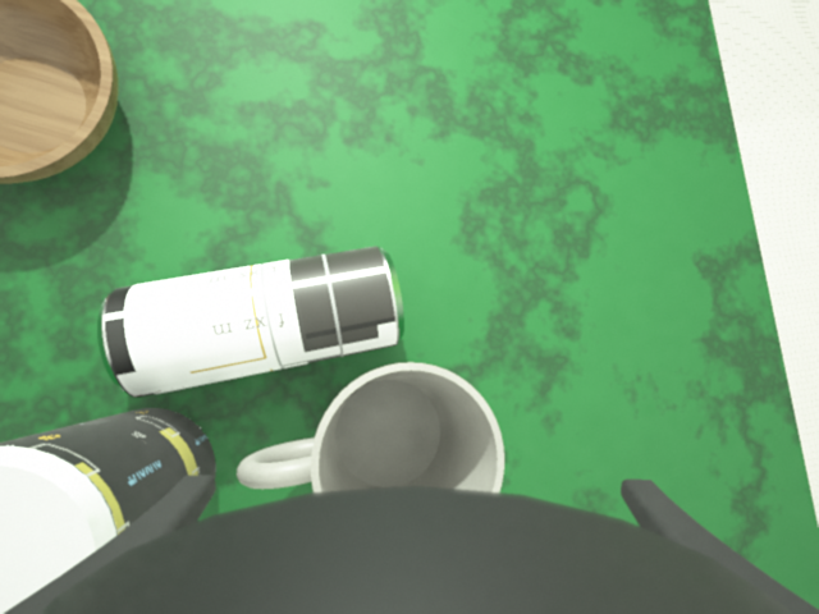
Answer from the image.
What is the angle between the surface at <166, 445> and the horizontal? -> 90 degrees
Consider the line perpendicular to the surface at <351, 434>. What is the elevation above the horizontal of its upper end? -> 90 degrees
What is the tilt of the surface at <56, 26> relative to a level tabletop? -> 50 degrees
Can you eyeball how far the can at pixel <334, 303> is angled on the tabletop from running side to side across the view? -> 12 degrees
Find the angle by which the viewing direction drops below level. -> 79 degrees
